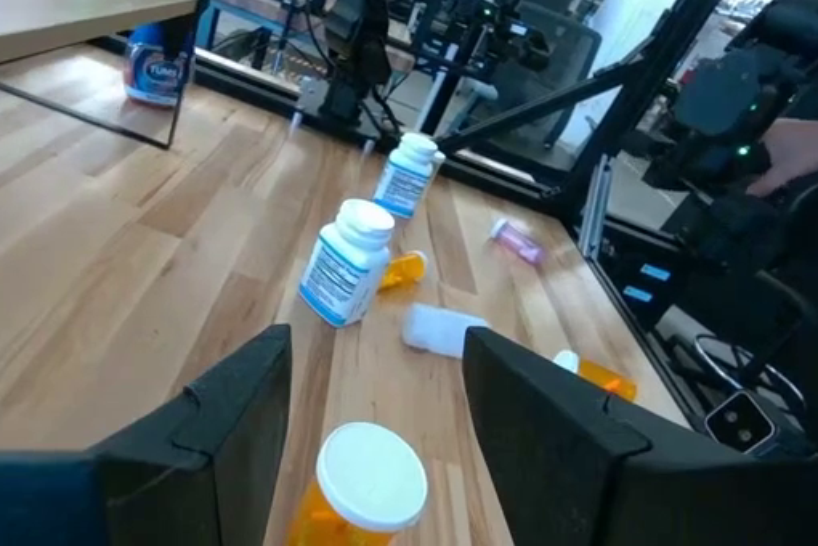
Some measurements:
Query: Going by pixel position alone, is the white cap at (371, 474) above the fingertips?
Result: Nope.
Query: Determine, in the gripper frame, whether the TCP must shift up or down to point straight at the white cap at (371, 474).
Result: Down.
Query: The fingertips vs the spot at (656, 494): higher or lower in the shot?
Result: Higher.
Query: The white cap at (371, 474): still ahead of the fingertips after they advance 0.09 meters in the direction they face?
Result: Nope.
